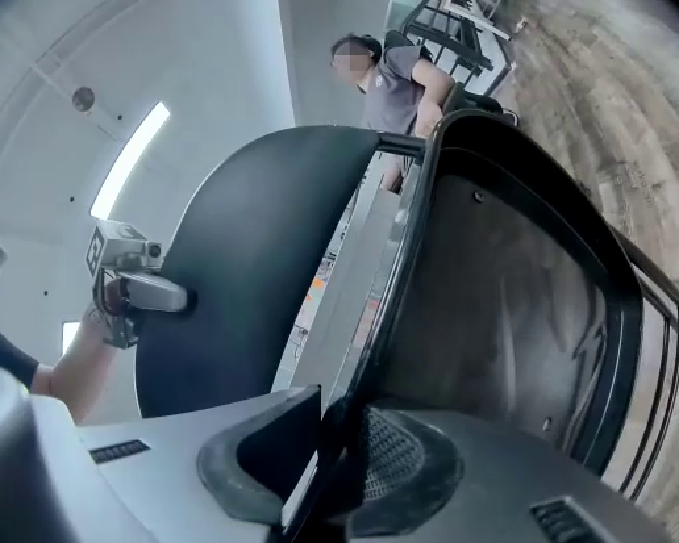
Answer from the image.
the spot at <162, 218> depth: 2.45 metres
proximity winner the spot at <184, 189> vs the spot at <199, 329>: the spot at <199, 329>
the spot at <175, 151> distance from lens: 2.19 metres
